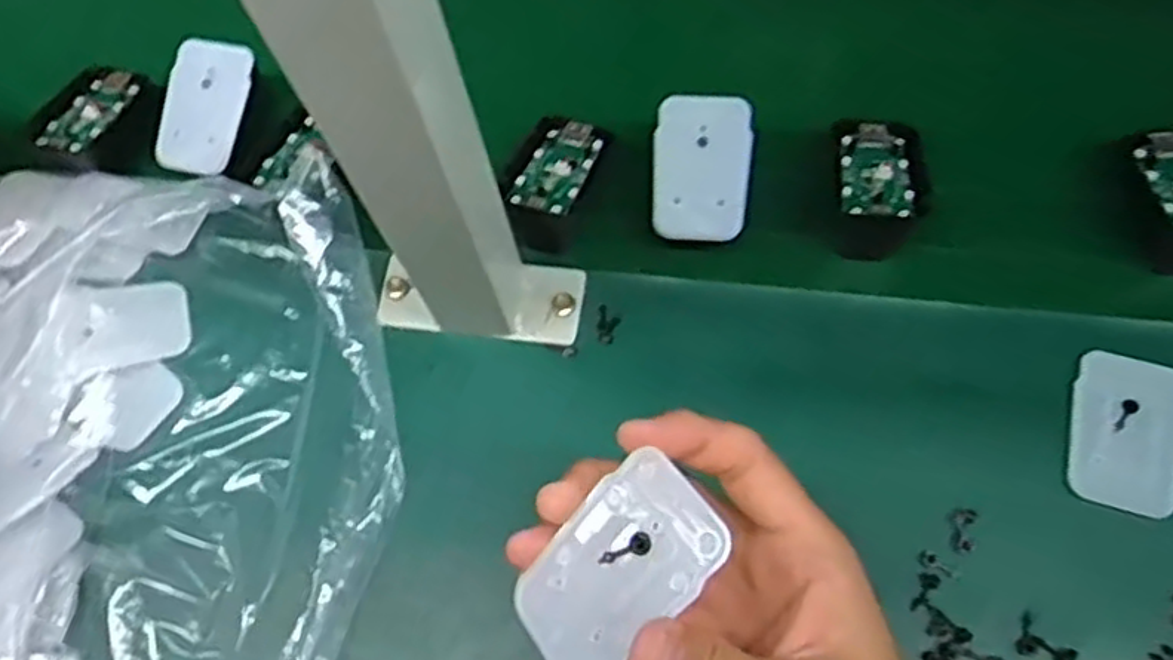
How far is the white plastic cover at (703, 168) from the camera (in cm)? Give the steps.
Edge pixels: (703, 95), (703, 242)
True size ≈ 7.2 cm
Size in pixels = 242 - 95 = 147 px
Focal length ≈ 910 px
Distance from the camera = focal length × true size / size in pixels = 910 × 7.2 / 147 = 44.6 cm
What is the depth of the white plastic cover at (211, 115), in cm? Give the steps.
Edge pixels: (221, 41), (188, 174)
True size ≈ 7.2 cm
Size in pixels = √((221 - 188)² + (174 - 41)²) = 137 px
Distance from the camera = focal length × true size / size in pixels = 910 × 7.2 / 137 = 47.8 cm
